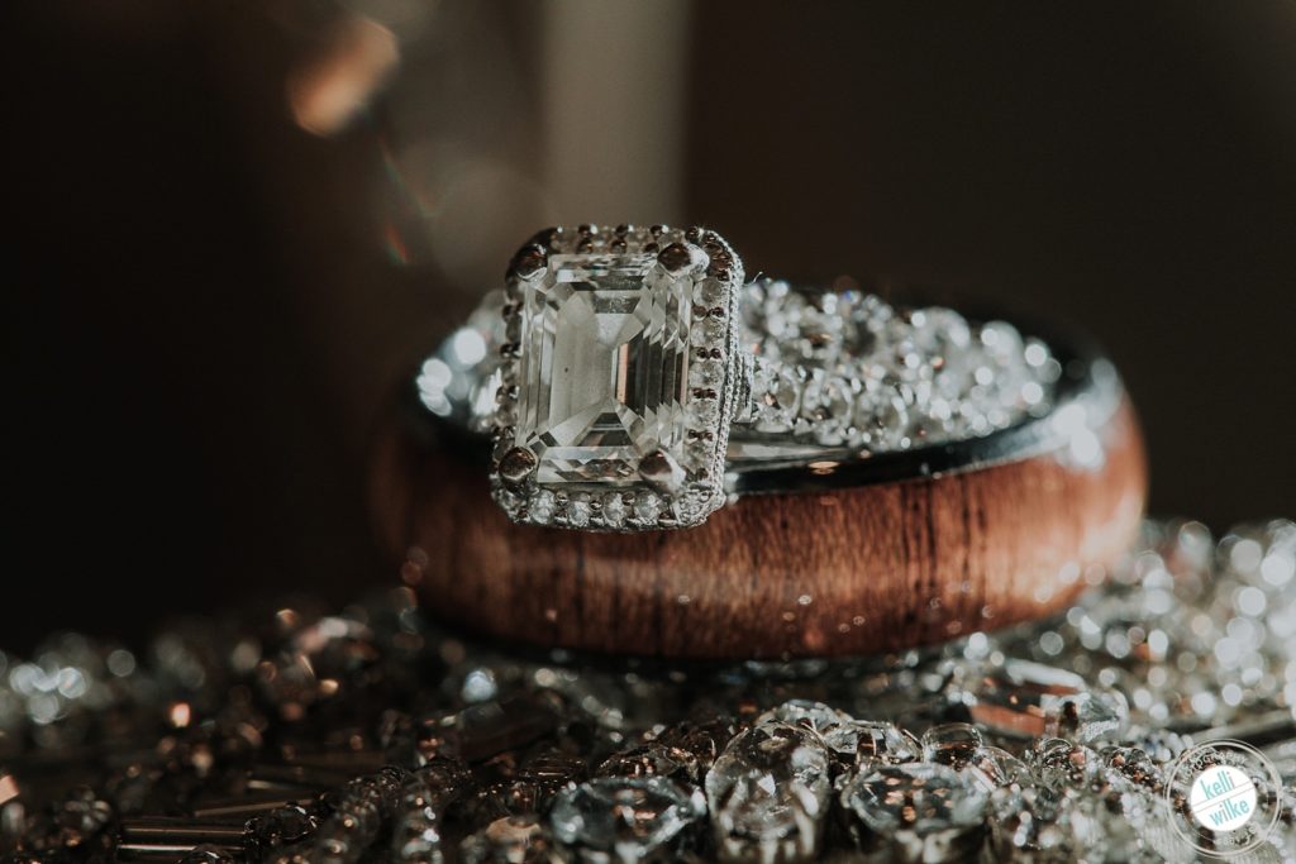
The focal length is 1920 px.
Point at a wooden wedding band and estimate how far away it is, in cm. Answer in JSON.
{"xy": [771, 558], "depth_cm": 5.8}
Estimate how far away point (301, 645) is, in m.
0.073
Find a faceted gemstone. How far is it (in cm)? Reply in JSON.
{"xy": [603, 366], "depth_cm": 5.7}
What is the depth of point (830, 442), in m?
0.059
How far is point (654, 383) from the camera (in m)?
0.057
